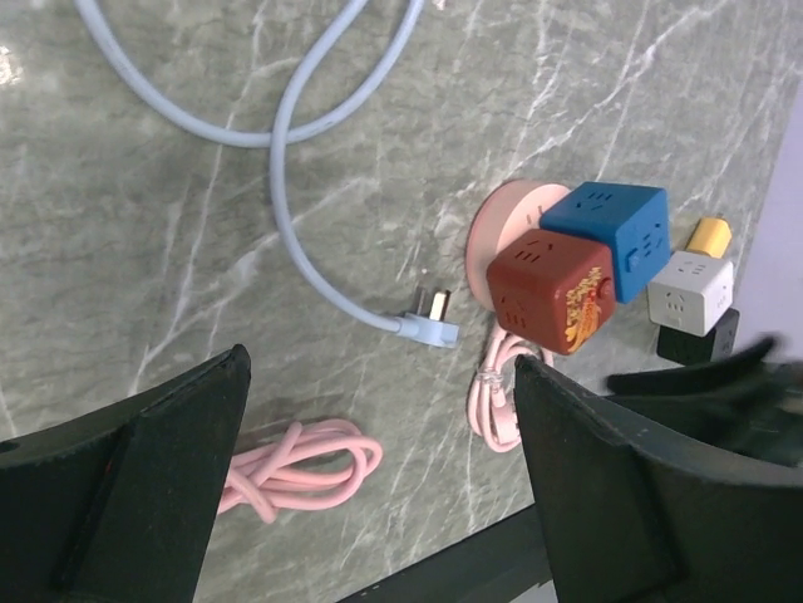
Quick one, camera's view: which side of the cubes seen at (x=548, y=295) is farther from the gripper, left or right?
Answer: right
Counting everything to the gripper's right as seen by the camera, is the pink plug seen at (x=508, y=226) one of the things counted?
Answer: yes
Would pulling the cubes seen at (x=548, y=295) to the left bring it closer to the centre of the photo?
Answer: yes
